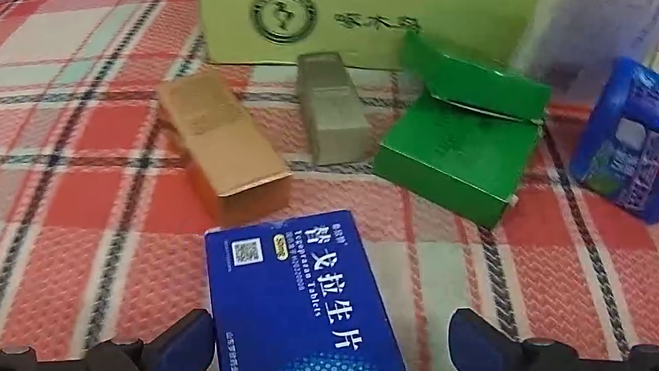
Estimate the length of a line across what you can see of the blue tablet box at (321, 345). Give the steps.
True size ≈ 5.0 cm
Endpoints: (218, 361), (393, 334)
Size in the image = √((393 − 218)² + (361 − 334)²) = 177 px
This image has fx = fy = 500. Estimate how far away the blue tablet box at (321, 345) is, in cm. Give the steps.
Depth = focal length × true size / size in the image = 500 × 5.0 / 177 = 14.1 cm
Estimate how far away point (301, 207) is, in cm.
21.0
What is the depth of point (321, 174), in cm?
22.3
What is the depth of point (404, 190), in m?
0.22
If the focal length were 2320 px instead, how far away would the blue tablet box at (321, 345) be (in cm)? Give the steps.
Depth = focal length × true size / size in the image = 2320 × 5.0 / 177 = 65.5 cm
